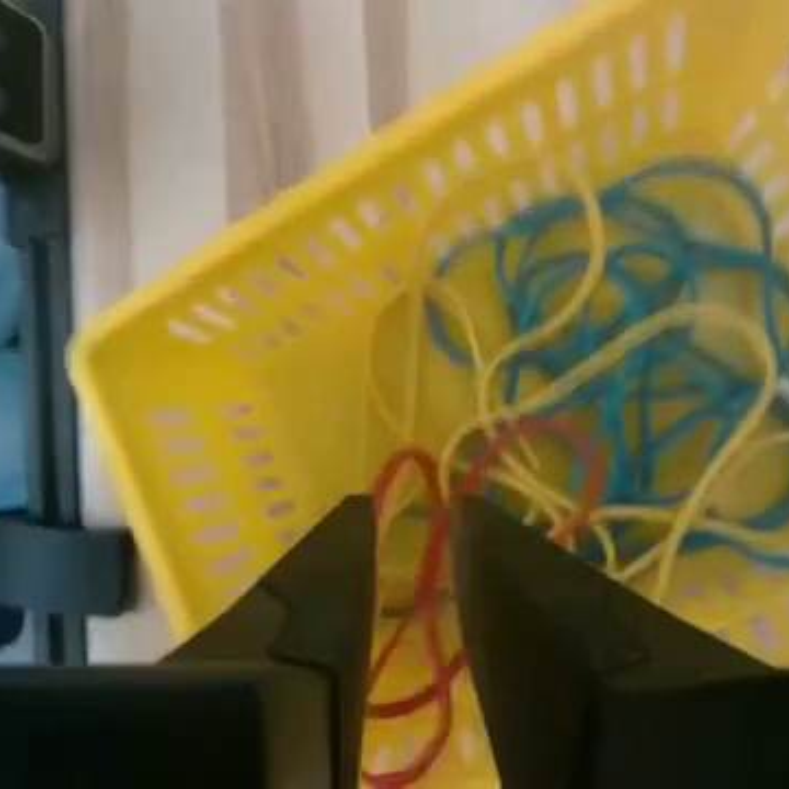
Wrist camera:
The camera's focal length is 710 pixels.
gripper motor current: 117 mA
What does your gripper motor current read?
117 mA

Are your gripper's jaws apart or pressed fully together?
Apart, with a gap between them

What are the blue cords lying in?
A yellow plastic basket

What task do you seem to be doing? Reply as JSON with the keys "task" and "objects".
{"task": "handling cords in a basket, probably picking one up or putting one down", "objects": ["cords", "basket"]}

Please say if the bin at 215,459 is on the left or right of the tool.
I'd say left.

